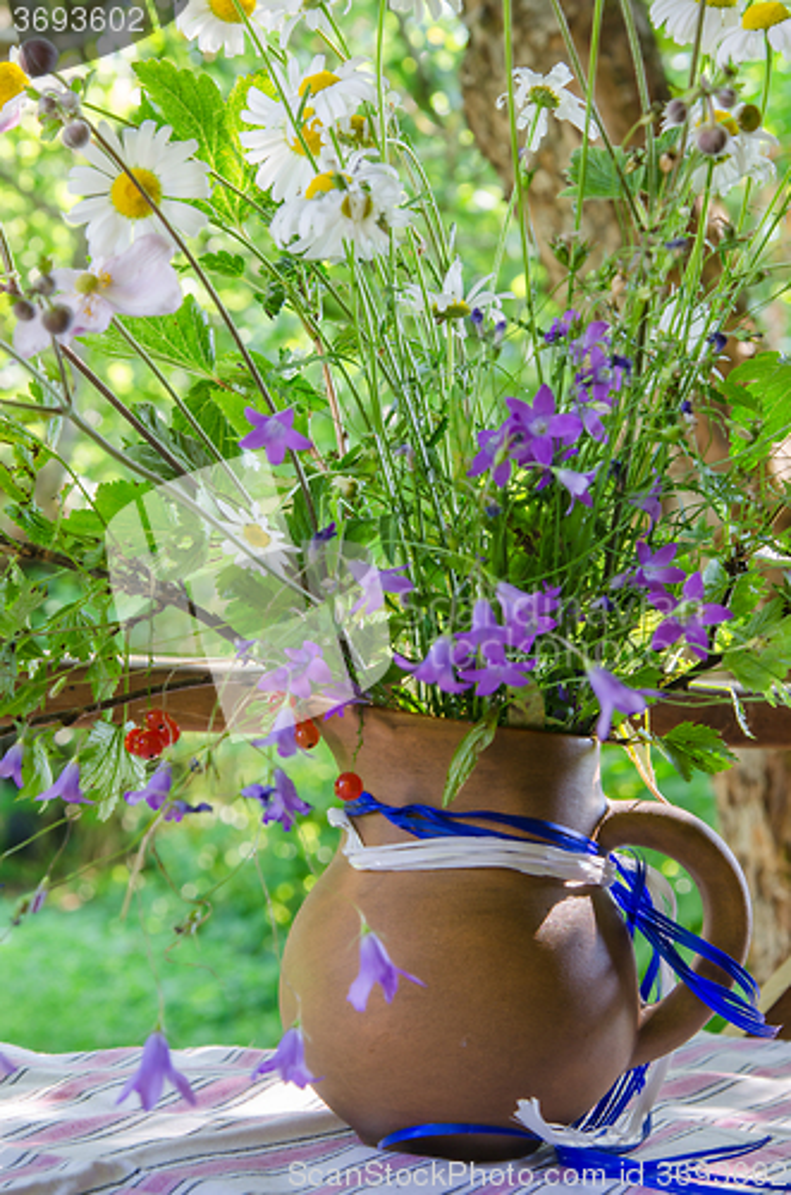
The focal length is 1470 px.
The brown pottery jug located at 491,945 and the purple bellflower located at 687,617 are 17.3 cm apart.
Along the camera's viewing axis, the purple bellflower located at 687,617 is 62.3 cm out.
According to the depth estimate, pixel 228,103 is 70.2 cm from the camera.
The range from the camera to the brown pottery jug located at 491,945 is 66.4 cm.
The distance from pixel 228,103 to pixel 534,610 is 29.4 cm.
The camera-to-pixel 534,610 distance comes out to 60.0 cm.
